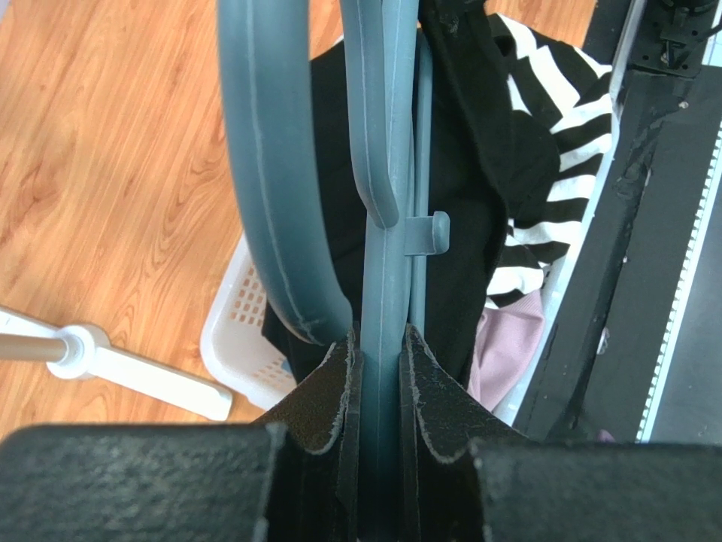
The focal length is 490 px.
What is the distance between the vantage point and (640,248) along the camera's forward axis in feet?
1.546

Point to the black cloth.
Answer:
[463, 272]

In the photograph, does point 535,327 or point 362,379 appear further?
point 535,327

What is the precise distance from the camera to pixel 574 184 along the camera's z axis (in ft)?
1.240

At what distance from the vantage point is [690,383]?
444 millimetres

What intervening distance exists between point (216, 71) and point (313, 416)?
592 mm

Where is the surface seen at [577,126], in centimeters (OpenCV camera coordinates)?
(17.9, -11.9, 39.2)

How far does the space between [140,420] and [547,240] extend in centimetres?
45.1

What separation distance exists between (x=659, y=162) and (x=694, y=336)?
177mm

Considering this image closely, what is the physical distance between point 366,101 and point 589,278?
439mm

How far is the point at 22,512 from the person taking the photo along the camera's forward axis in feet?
0.103

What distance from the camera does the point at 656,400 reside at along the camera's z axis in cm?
44.6

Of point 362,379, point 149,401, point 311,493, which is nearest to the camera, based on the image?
point 311,493

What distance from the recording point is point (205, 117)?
57.9cm

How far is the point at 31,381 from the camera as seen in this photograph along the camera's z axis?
55.9 centimetres

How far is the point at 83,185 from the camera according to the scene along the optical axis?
0.590 m

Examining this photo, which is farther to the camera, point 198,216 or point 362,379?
point 198,216

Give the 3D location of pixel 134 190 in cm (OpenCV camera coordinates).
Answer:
(-26.2, -9.3, 57.8)
